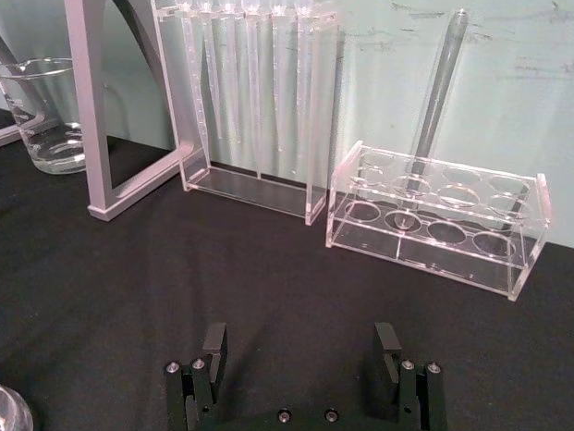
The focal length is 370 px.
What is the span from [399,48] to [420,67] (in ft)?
0.076

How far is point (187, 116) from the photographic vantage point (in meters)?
0.374

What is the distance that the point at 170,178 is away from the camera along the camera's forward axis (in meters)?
0.428

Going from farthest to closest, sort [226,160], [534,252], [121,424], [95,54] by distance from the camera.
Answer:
[226,160]
[95,54]
[534,252]
[121,424]

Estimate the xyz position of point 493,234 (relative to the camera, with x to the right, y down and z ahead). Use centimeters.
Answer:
(18.1, 1.7, 32.0)

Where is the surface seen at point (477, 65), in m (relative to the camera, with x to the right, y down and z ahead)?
(0.150, -0.118, 0.287)

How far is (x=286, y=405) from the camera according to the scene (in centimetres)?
21.2

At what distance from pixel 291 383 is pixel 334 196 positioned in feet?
0.491

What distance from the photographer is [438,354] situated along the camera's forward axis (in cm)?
23.8

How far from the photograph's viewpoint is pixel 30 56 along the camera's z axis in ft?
1.744

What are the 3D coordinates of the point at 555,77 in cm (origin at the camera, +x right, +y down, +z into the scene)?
(19.8, -10.2, 26.9)

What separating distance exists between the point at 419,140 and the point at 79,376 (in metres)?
0.324

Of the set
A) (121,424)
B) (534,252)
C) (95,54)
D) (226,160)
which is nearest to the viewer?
(121,424)

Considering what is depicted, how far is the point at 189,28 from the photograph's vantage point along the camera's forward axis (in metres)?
0.319

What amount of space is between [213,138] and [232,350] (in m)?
0.280

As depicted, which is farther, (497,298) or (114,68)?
(114,68)

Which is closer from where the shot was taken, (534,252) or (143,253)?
(534,252)

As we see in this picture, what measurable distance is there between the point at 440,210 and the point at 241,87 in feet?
0.784

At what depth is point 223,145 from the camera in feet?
1.462

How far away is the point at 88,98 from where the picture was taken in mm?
314

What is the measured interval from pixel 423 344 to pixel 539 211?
0.438 feet

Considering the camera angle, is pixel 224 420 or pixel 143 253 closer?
pixel 224 420

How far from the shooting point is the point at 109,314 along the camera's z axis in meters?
0.263
